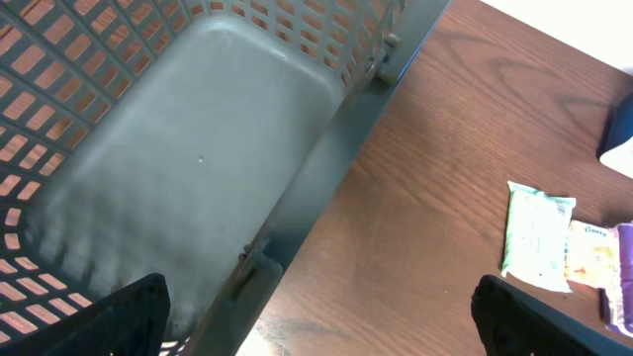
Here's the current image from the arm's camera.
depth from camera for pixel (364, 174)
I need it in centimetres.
The distance between the lens and pixel (364, 174) is 41.9 centimetres.
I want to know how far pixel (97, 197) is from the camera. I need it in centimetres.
In camera coordinates, pixel (97, 197) has a depth of 36.2 centimetres.
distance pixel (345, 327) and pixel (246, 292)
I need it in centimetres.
Measured in 3D, the distance from pixel (345, 327) to pixel (246, 292) is 29.2 centimetres.
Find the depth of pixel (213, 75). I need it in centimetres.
From the lens, pixel (213, 75) is about 40.9 centimetres away.
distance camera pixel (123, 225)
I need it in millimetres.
The distance from the camera to pixel (123, 225) is 358 millimetres.
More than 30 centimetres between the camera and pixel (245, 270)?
No.
